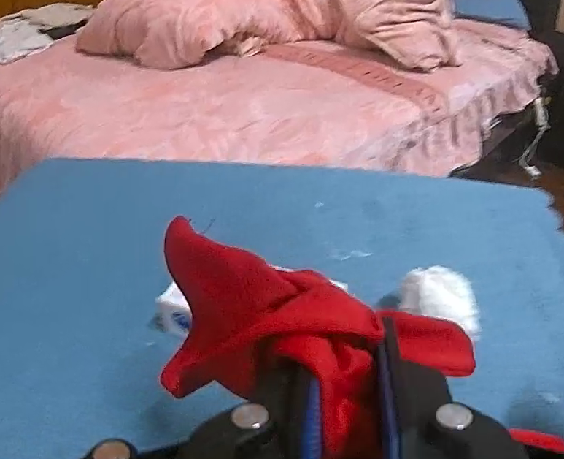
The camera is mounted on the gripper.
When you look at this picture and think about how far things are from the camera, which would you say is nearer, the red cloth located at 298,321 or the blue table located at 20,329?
The red cloth

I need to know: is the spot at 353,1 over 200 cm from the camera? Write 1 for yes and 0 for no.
0

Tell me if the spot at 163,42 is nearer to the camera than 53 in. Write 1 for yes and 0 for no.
1

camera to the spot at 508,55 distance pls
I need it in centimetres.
137.8 cm

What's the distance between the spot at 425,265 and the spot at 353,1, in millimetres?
976 mm

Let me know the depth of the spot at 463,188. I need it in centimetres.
44.4 cm

